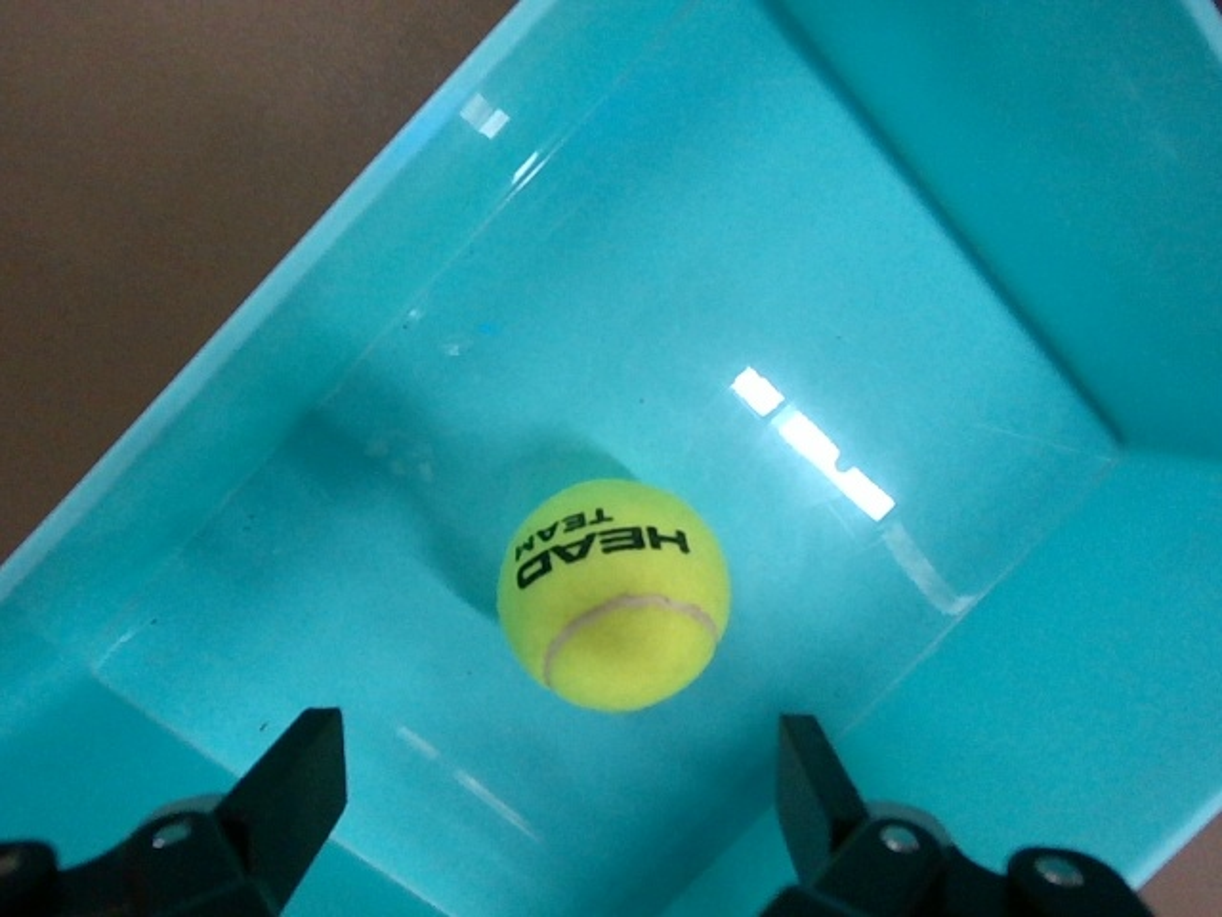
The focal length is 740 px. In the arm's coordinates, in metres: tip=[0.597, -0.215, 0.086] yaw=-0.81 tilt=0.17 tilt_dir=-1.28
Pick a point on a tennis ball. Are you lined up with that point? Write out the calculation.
Tennis ball: pixel (613, 591)
Where the gripper would land: (557, 680)
Gap right in the picture ~ 0.014 m
Gap up in the picture ~ 0.025 m
Picture right, in the arm's axes = (cos(yaw), sin(yaw)) = (cos(-0.81), sin(-0.81)) = (0.689, -0.724)
Picture up, in the arm's axes = (-sin(yaw), cos(yaw)) = (0.724, 0.689)
Move = gap right * picture right + gap up * picture up = 0.014 * (0.689, -0.724) + 0.025 * (0.724, 0.689) = (0.028, 0.007) m
Goal = tip + move = (0.597, -0.215) + (0.028, 0.007) = (0.625, -0.208) m
Distance to move = sqrt(0.028**2 + 0.007**2) = 0.029 m
Lined up (within 0.02 m)? 0.029 >= 0.02, so no
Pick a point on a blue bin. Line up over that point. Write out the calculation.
Blue bin: pixel (846, 272)
Where the gripper would land: (557, 680)
Gap right in the picture ~ 0.104 m
Gap up in the picture ~ 0.104 m
Picture right, in the arm's axes = (cos(yaw), sin(yaw)) = (cos(-0.81), sin(-0.81)) = (0.689, -0.724)
Picture up, in the arm's axes = (-sin(yaw), cos(yaw)) = (0.724, 0.689)
Move = gap right * picture right + gap up * picture up = 0.104 * (0.689, -0.724) + 0.104 * (0.724, 0.689) = (0.147, -0.004) m
Goal = tip + move = (0.597, -0.215) + (0.147, -0.004) = (0.744, -0.219) m
Distance to move = sqrt(0.147**2 + (-0.004)**2) = 0.147 m
Lined up to begin with (within 0.02 m)? 0.147 >= 0.02, so no
